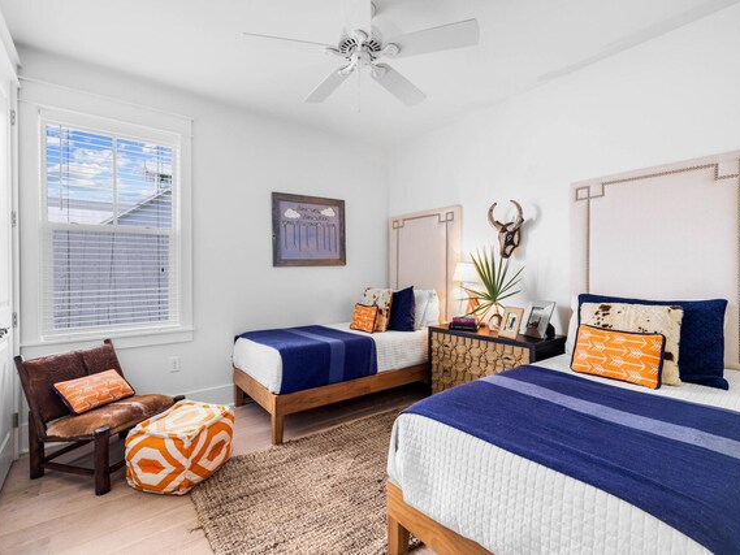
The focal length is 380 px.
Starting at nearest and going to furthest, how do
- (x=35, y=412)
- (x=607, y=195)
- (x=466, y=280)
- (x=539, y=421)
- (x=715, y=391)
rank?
(x=539, y=421), (x=715, y=391), (x=35, y=412), (x=607, y=195), (x=466, y=280)

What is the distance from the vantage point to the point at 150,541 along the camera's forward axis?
1759 mm

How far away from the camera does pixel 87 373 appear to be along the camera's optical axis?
2.52 meters

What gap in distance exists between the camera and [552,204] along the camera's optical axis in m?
3.05

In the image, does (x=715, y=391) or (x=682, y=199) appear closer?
(x=715, y=391)

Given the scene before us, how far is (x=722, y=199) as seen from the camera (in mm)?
2201

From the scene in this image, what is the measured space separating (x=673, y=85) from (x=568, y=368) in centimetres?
193

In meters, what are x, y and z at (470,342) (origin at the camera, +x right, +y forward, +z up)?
(0.81, 3.03, -0.52)

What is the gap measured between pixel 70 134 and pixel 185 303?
149cm

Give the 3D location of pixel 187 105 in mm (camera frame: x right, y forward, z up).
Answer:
(-1558, 3225, 1470)

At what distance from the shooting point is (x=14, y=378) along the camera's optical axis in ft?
8.22

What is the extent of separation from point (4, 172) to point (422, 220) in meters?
3.37

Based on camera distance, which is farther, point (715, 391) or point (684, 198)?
point (684, 198)

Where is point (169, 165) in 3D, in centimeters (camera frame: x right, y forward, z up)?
(-169, 319, 95)

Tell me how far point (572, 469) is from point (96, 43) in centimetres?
351

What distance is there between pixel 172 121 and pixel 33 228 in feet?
4.24

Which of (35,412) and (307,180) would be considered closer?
(35,412)

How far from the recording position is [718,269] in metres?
2.21

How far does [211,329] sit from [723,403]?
3.45 m

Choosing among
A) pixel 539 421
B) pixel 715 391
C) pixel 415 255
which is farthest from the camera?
pixel 415 255

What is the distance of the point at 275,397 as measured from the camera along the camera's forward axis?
2665mm

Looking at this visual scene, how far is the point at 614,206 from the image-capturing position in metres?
2.64

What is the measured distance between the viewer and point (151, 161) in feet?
10.2
